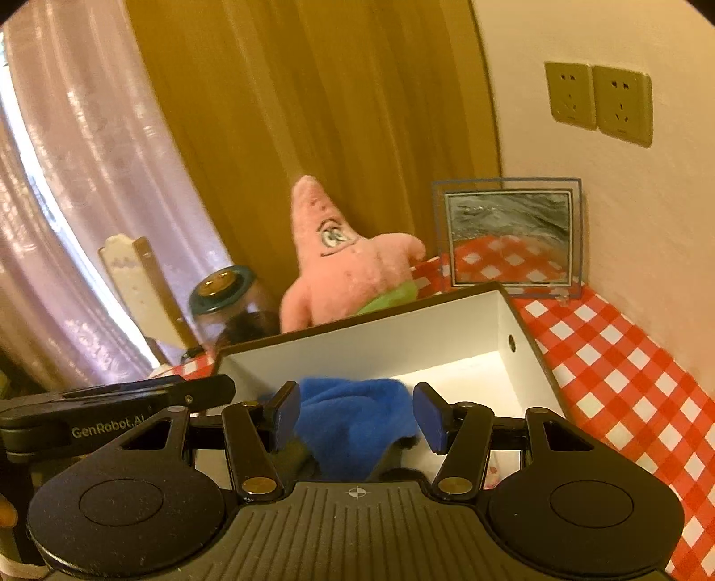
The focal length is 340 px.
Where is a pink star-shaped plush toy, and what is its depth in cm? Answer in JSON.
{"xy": [351, 273], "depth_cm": 41.5}
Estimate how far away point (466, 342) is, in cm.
39.1
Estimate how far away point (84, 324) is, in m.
1.248
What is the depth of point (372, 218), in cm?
53.4
